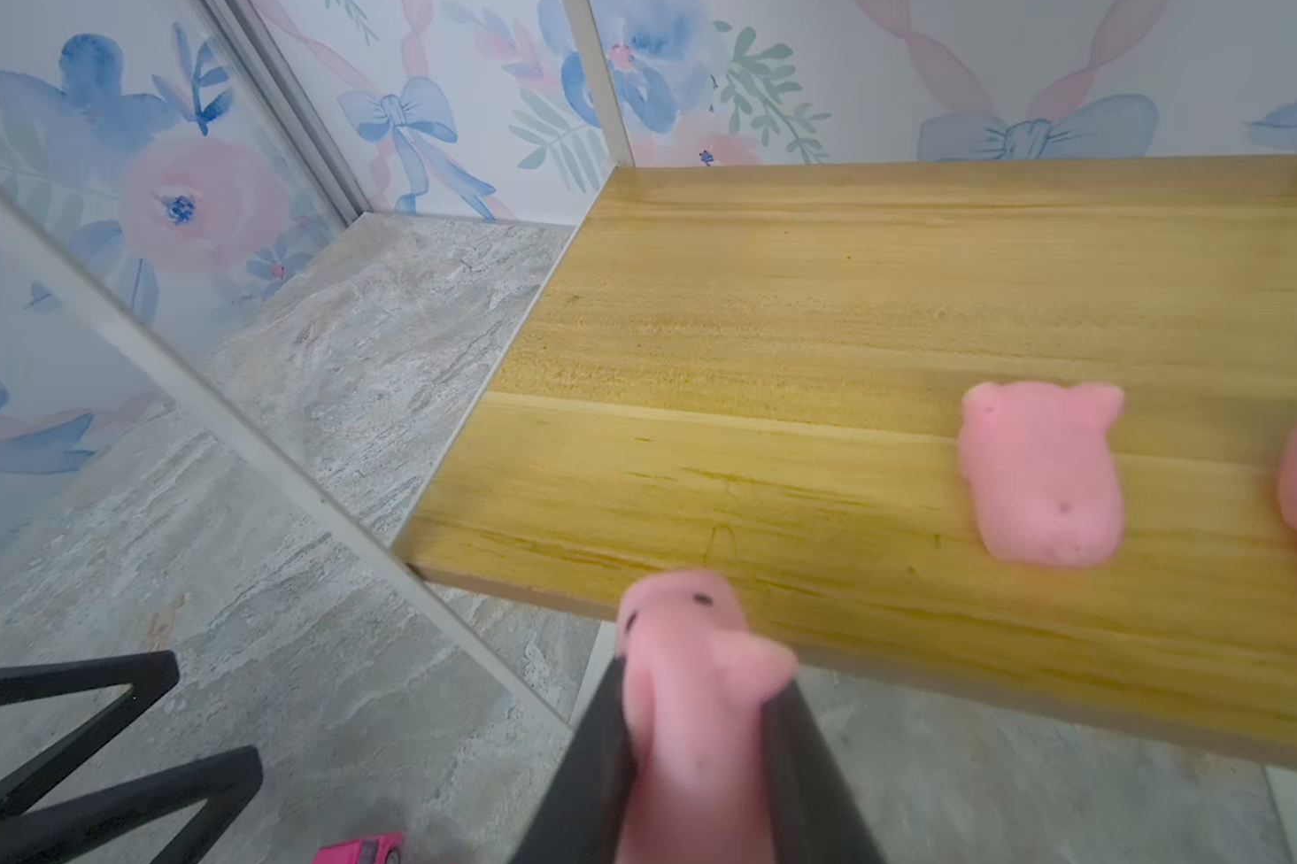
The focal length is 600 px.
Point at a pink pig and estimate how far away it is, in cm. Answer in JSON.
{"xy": [1039, 474], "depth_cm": 12.6}
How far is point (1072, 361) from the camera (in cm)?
17.6
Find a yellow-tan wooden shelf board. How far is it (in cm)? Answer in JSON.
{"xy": [715, 414], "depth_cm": 18.5}
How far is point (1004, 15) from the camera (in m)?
0.371
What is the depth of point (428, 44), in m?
0.533
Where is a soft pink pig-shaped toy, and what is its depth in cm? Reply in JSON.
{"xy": [703, 673], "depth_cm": 8.1}
